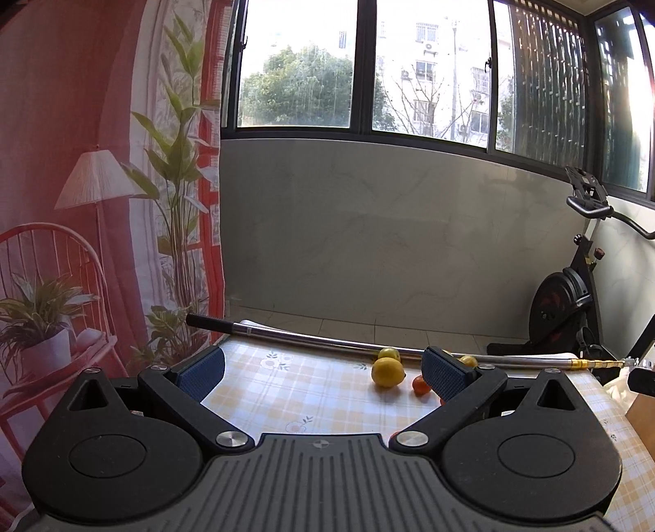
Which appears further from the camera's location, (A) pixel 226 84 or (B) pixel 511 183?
(A) pixel 226 84

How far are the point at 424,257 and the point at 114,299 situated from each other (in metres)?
1.391

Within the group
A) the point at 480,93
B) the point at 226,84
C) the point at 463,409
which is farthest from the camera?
the point at 226,84

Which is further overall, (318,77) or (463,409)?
(318,77)

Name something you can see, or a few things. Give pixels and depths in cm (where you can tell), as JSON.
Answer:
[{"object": "lemon", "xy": [387, 371], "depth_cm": 52.8}, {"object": "printed curtain", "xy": [82, 205], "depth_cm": 51.5}, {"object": "orange", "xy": [421, 385]}]

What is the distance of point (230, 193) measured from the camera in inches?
62.47

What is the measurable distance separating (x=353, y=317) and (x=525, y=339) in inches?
43.51

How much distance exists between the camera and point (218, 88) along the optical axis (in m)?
0.850

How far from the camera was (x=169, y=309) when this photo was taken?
86.9cm

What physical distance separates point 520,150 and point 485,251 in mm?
669

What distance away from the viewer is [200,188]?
903mm

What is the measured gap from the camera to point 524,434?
5.3 centimetres

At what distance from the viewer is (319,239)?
5.243 feet

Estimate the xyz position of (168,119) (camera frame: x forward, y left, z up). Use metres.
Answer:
(0.699, 0.428, 0.440)

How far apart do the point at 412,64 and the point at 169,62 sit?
1278mm

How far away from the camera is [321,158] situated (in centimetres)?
145.2

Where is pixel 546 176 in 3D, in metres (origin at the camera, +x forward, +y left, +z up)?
(1.253, -1.207, 0.538)

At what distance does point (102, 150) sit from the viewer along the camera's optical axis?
0.530m
